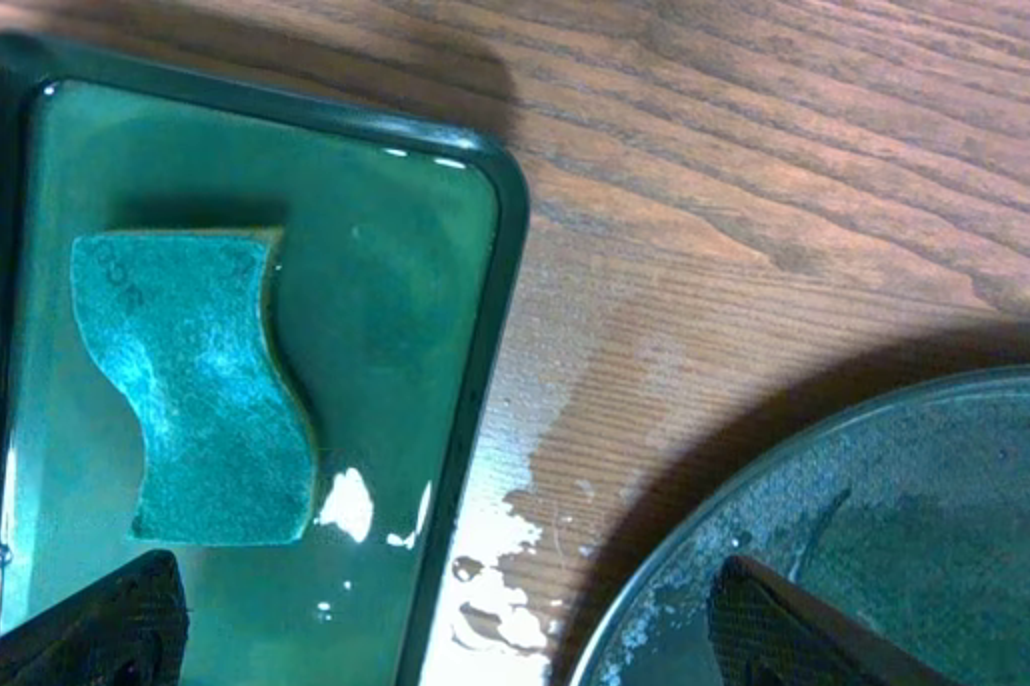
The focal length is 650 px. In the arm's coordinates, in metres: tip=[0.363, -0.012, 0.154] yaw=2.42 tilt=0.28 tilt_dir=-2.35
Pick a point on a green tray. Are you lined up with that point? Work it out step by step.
Green tray: at (473, 381)
Going straight down, the gripper lands at: (437, 373)
Gap right in the image ≈ 0.013 m
Gap up in the image ≈ -0.002 m
Image right, in the arm's axes = (cos(yaw), sin(yaw)) = (cos(2.42), sin(2.42)) = (-0.751, 0.661)
Image up, in the arm's axes = (-sin(yaw), cos(yaw)) = (-0.661, -0.751)
Move = gap right × image right + gap up × image up = 0.013 × (-0.751, 0.661) + (-0.002) × (-0.661, -0.751) = (-0.008, 0.010) m
Target = tip + move = (0.363, -0.012) + (-0.008, 0.010) = (0.355, -0.002) m
Length of the move = √((-0.008)² + 0.010²) = 0.013 m
Lined up (within 0.02 m)? 0.013 < 0.02, so yes
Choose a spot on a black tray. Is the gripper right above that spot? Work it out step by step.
Black tray: at (883, 523)
Going straight down, the gripper lands at: (437, 373)
Gap right in the image ≈ 0.182 m
Gap up in the image ≈ -0.062 m
Image right, in the arm's axes = (cos(yaw), sin(yaw)) = (cos(2.42), sin(2.42)) = (-0.751, 0.661)
Image up, in the arm's axes = (-sin(yaw), cos(yaw)) = (-0.661, -0.751)
Move = gap right × image right + gap up × image up = 0.182 × (-0.751, 0.661) + (-0.062) × (-0.661, -0.751) = (-0.096, 0.167) m
Target = tip + move = (0.363, -0.012) + (-0.096, 0.167) = (0.267, 0.155) m
Length of the move = √((-0.096)² + 0.167²) = 0.193 m
Lined up (within 0.02 m)? 0.193 ≥ 0.02, so no
